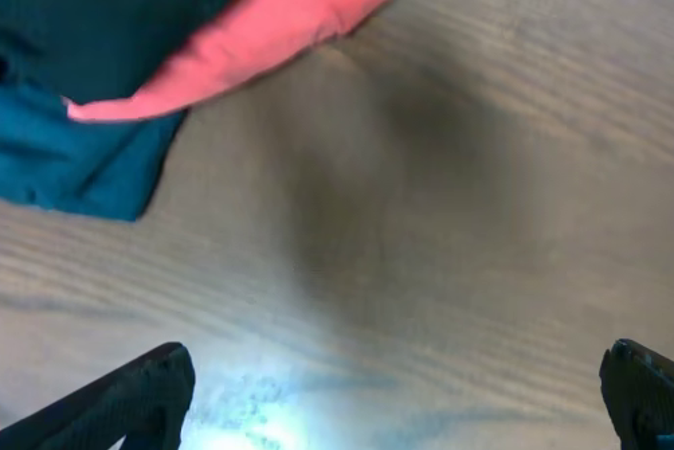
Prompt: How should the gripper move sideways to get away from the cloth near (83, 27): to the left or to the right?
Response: right

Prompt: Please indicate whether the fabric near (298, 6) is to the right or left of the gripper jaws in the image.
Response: left

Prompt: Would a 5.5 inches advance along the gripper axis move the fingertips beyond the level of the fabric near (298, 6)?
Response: No.

